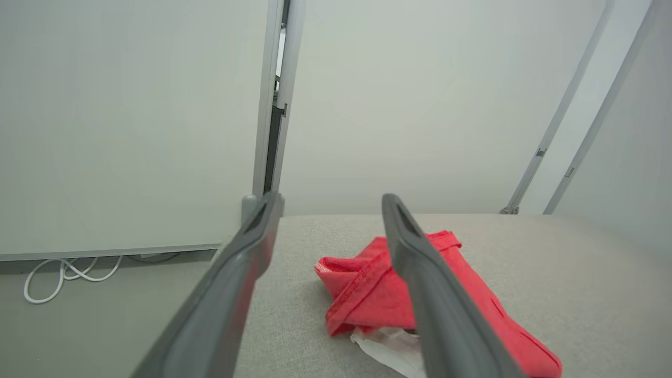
In three-dimensional space, how far apart are the spot at pixel (302, 211) and the spot at pixel (526, 225) in cm? Digits only. -> 59.6
In three-dimensional space, how far apart are the spot at pixel (543, 210) and the spot at pixel (567, 129) in cm? Digits only. -> 34.9
In three-dimensional space, how far apart are the spot at pixel (186, 121) and the spot at pixel (270, 135) in cm? Digits only. -> 19.4
